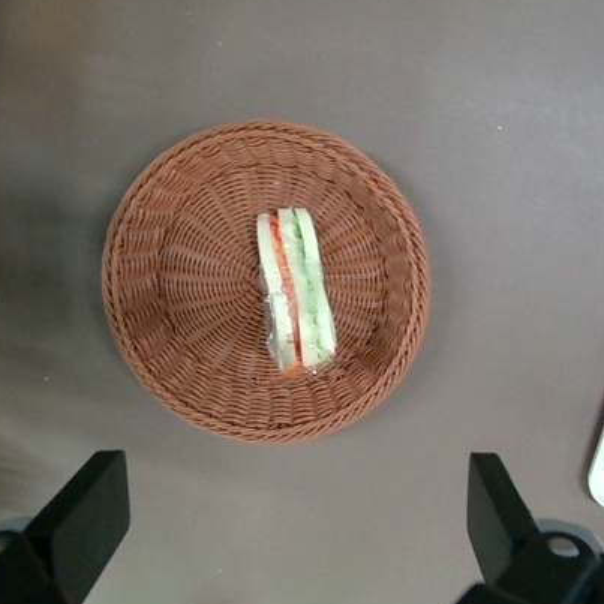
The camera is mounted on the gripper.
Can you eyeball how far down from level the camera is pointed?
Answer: 75°.
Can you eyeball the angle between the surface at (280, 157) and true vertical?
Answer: 37°.
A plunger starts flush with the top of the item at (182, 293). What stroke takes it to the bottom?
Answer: 0.045 meters.
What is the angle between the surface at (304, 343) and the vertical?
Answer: 53°.
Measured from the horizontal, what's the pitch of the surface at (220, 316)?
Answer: 1°.
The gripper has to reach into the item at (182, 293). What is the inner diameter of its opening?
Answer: 0.274 meters.
